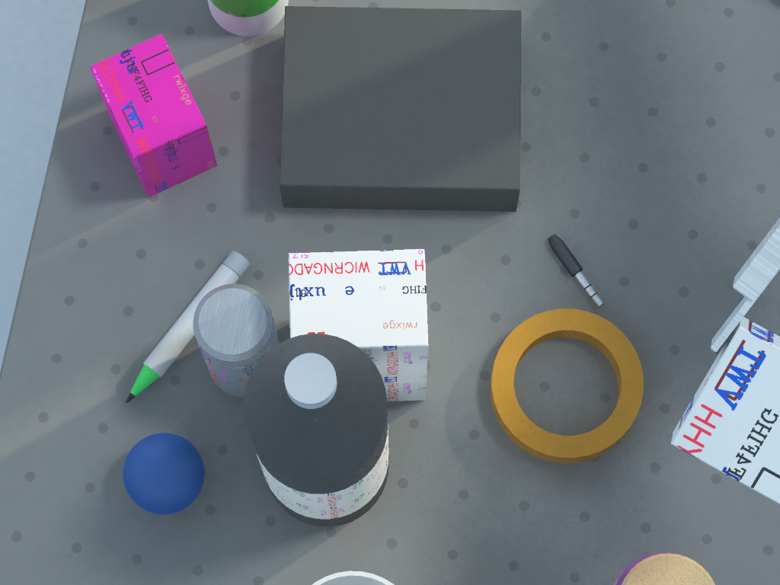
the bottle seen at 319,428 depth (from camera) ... 1.36 m.
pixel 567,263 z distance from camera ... 1.65 m.
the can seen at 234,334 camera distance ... 1.52 m.
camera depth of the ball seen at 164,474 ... 1.57 m.
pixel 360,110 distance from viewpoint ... 1.63 m.
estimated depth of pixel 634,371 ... 1.62 m.
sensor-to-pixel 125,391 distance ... 1.64 m.
